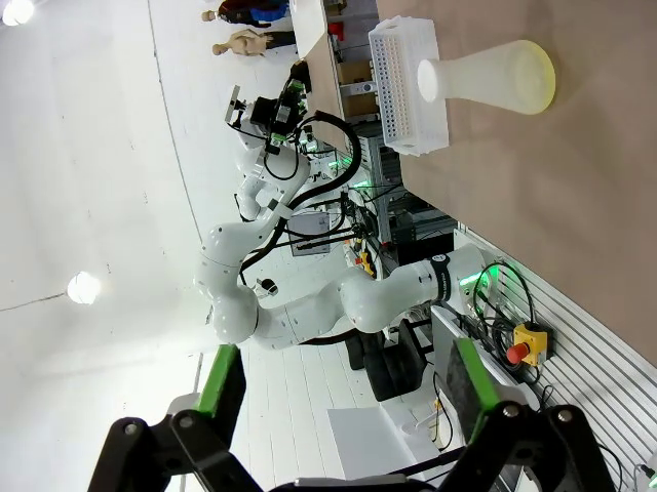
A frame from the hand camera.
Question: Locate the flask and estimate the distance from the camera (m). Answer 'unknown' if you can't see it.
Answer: 484,77, 0.41 m

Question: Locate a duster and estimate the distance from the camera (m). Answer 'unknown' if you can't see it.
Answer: unknown

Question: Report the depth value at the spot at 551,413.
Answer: 0.08 m

